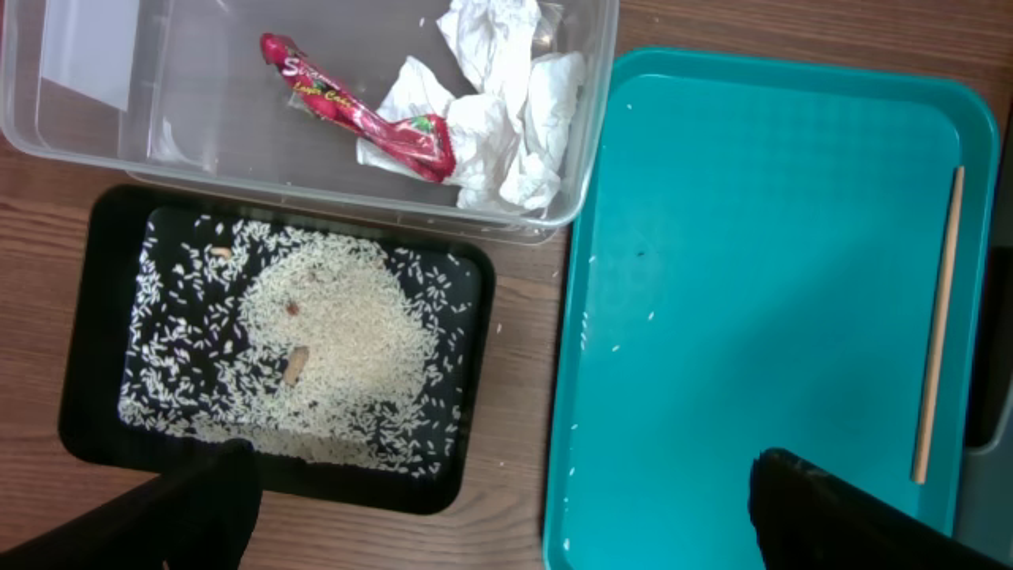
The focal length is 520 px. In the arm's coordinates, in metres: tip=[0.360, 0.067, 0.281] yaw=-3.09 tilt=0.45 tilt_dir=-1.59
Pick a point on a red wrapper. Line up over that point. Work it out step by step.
Red wrapper: at (413, 140)
Spot straight below the gripper: (493, 329)
Gap right in the image ≈ -0.054 m
Gap up in the image ≈ 0.129 m
Image right, in the arm's axes = (cos(yaw), sin(yaw)) = (cos(-3.09), sin(-3.09)) = (-0.999, -0.052)
Image up, in the arm's axes = (-sin(yaw), cos(yaw)) = (0.052, -0.999)
Move = gap right × image right + gap up × image up = -0.054 × (-0.999, -0.052) + 0.129 × (0.052, -0.999) = (0.061, -0.126) m
New position = tip + move = (0.360, 0.067) + (0.061, -0.126) = (0.421, -0.059) m
Length of the move = √(0.061² + (-0.126)²) = 0.140 m
Lined up before the move (within 0.02 m)? 0.140 ≥ 0.02, so no
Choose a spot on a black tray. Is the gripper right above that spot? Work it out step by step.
Black tray: at (103, 442)
Spot straight below the gripper: (493, 329)
Gap right in the image ≈ -0.283 m
Gap up in the image ≈ -0.085 m
Image right, in the arm's axes = (cos(yaw), sin(yaw)) = (cos(-3.09), sin(-3.09)) = (-0.999, -0.052)
Image up, in the arm's axes = (-sin(yaw), cos(yaw)) = (0.052, -0.999)
Move = gap right × image right + gap up × image up = -0.283 × (-0.999, -0.052) + (-0.085) × (0.052, -0.999) = (0.278, 0.100) m
New position = tip + move = (0.360, 0.067) + (0.278, 0.100) = (0.638, 0.167) m
Length of the move = √(0.278² + 0.100²) = 0.295 m
Lined up (within 0.02 m)? 0.295 ≥ 0.02, so no
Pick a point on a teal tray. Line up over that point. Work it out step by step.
Teal tray: at (757, 228)
Spot straight below the gripper: (493, 329)
Gap right in the image ≈ 0.197 m
Gap up in the image ≈ 0.078 m
Image right, in the arm's axes = (cos(yaw), sin(yaw)) = (cos(-3.09), sin(-3.09)) = (-0.999, -0.052)
Image up, in the arm's axes = (-sin(yaw), cos(yaw)) = (0.052, -0.999)
Move = gap right × image right + gap up × image up = 0.197 × (-0.999, -0.052) + 0.078 × (0.052, -0.999) = (-0.193, -0.088) m
New position = tip + move = (0.360, 0.067) + (-0.193, -0.088) = (0.167, -0.021) m
Length of the move = √((-0.193)² + (-0.088)²) = 0.212 m
Lined up before the move (within 0.02 m)? 0.212 ≥ 0.02, so no
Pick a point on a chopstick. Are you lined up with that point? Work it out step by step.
Chopstick: at (929, 390)
Spot straight below the gripper: (493, 329)
Gap right in the image ≈ 0.330 m
Gap up in the image ≈ -0.042 m
Image right, in the arm's axes = (cos(yaw), sin(yaw)) = (cos(-3.09), sin(-3.09)) = (-0.999, -0.052)
Image up, in the arm's axes = (-sin(yaw), cos(yaw)) = (0.052, -0.999)
Move = gap right × image right + gap up × image up = 0.330 × (-0.999, -0.052) + (-0.042) × (0.052, -0.999) = (-0.332, 0.025) m
New position = tip + move = (0.360, 0.067) + (-0.332, 0.025) = (0.028, 0.092) m
Length of the move = √((-0.332)² + 0.025²) = 0.333 m
Lined up (within 0.02 m)? 0.333 ≥ 0.02, so no
